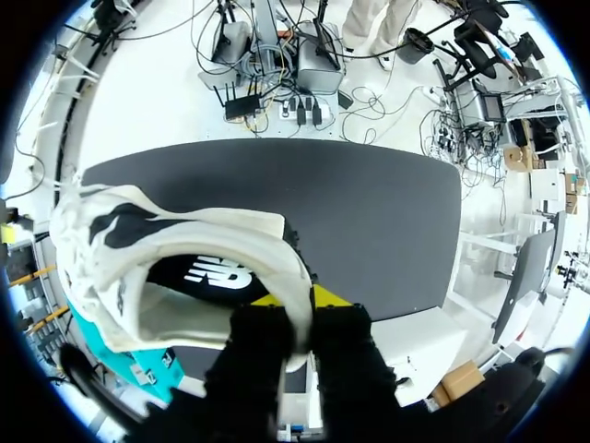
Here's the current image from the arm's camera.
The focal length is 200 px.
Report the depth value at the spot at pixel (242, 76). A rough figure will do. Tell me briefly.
33 inches.
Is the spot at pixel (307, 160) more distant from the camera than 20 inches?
no
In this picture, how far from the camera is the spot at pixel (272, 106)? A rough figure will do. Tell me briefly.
About 37 inches.
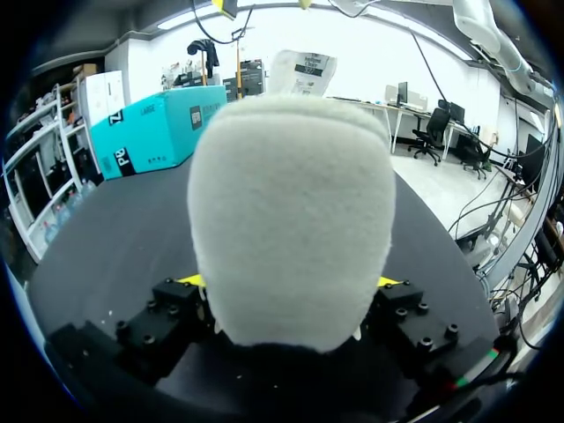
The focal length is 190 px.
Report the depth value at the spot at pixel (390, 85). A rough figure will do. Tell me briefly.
93 inches.
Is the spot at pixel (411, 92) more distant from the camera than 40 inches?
yes
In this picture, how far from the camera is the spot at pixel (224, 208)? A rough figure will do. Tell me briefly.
About 2 inches.
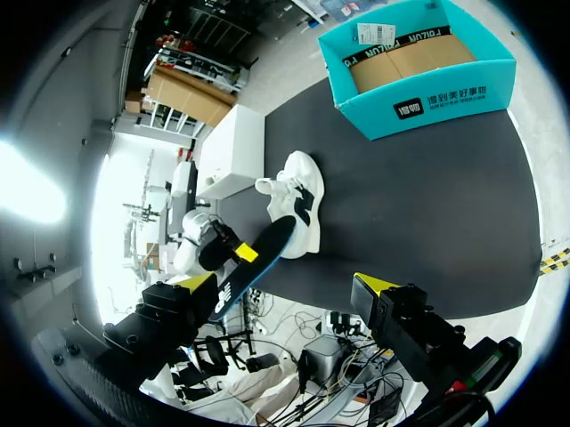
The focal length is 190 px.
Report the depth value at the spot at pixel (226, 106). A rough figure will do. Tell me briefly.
121 inches.
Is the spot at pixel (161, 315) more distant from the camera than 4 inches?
no
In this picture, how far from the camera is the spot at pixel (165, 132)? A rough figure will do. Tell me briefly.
About 165 inches.
